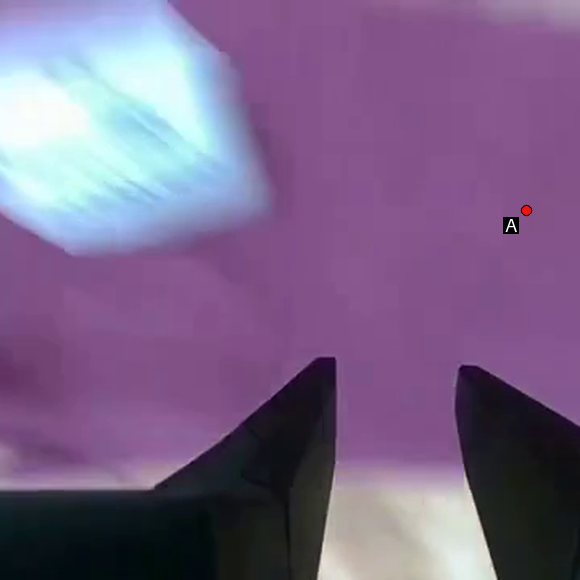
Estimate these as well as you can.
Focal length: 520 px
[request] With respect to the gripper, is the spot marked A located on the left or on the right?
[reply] Right
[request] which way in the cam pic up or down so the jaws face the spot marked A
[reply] Up
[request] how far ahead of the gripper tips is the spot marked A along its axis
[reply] 3.5cm
